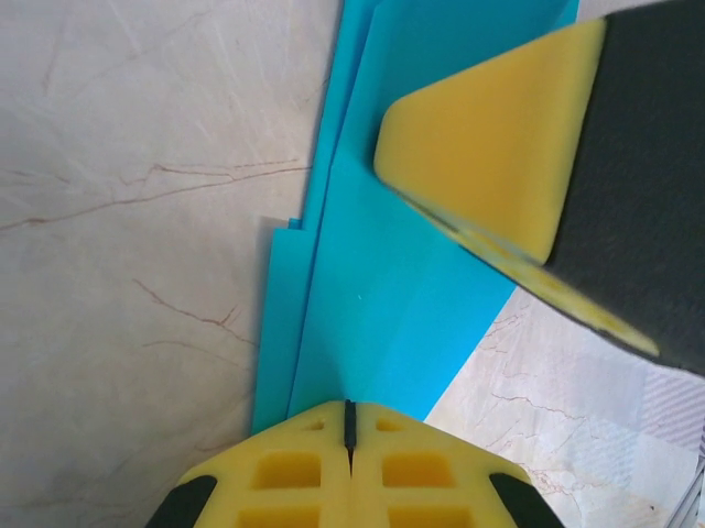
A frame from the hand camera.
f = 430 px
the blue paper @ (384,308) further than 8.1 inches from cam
No
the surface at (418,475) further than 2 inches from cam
Yes
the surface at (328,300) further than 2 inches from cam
Yes
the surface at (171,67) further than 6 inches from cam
No
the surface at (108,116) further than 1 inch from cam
Yes
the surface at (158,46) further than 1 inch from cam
Yes
